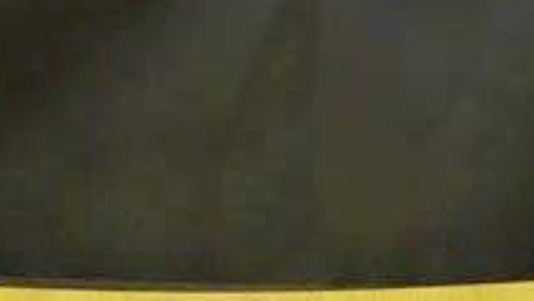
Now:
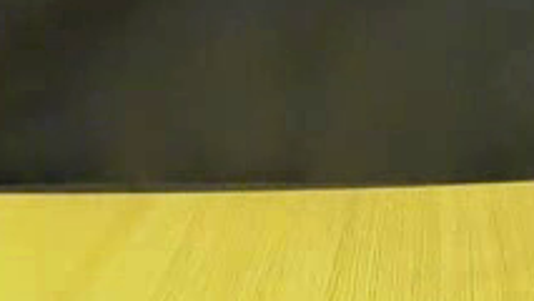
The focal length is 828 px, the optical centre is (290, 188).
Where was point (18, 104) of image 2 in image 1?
out of view
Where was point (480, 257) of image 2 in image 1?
out of view
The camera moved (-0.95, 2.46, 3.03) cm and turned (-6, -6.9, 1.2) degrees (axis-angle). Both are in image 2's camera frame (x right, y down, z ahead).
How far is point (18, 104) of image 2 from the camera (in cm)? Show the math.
Same point in image 1: out of view, so can't triangulate
Depth ≈ 77.6 cm
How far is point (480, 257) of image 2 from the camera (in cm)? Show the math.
Same point in image 1: out of view, so can't triangulate
Depth ≈ 61.9 cm
